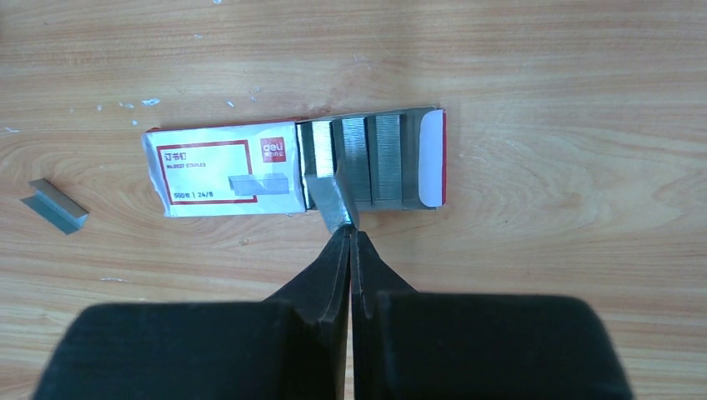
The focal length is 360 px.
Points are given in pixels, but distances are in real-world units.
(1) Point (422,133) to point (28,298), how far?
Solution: 24.2 centimetres
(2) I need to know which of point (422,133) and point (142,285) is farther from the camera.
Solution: Point (142,285)
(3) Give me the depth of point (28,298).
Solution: 20.7 centimetres
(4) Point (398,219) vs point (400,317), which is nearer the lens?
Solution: Point (400,317)
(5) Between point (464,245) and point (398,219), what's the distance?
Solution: 3.1 centimetres
